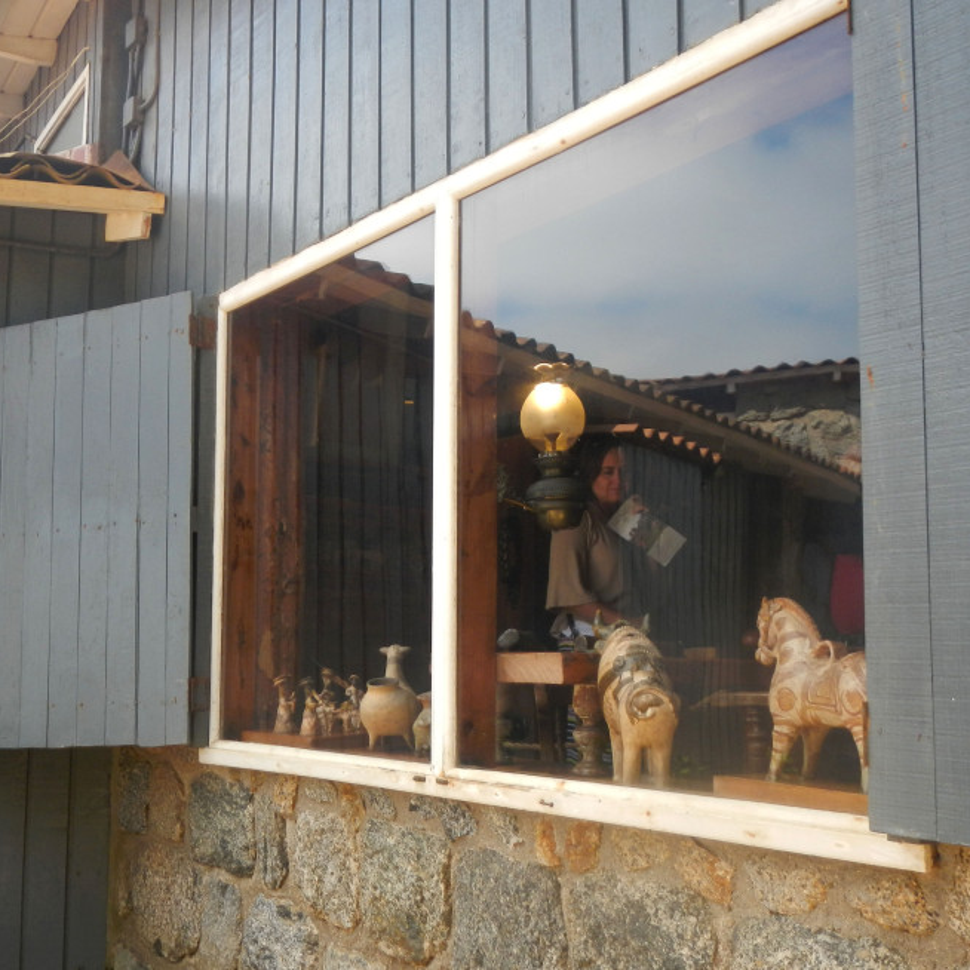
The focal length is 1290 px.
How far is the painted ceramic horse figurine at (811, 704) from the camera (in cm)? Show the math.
Edges: (794, 600), (802, 779)
True size ~ 34.9 cm
Size in pixels = sqrt((802 - 794)**2 + (779 - 600)**2) = 179 px
Depth = focal length * true size / size in pixels = 1290 * 34.9 / 179 = 251.5 cm
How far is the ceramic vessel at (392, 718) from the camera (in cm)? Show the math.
Edges: (377, 678), (377, 749)
True size ~ 19.8 cm
Size in pixels = 749 - 678 = 71 px
Depth = focal length * true size / size in pixels = 1290 * 19.8 / 71 = 359.7 cm
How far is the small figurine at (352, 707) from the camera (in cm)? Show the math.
Edges: (353, 674), (353, 734)
True size ~ 17.9 cm
Size in pixels = 734 - 674 = 60 px
Depth = focal length * true size / size in pixels = 1290 * 17.9 / 60 = 384.8 cm
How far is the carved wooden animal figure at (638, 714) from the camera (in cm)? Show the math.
Edges: (627, 622), (654, 785)
True size ~ 36.8 cm
Size in pixels = sqrt((654 - 627)**2 + (785 - 622)**2) = 165 px
Depth = focal length * true size / size in pixels = 1290 * 36.8 / 165 = 287.7 cm
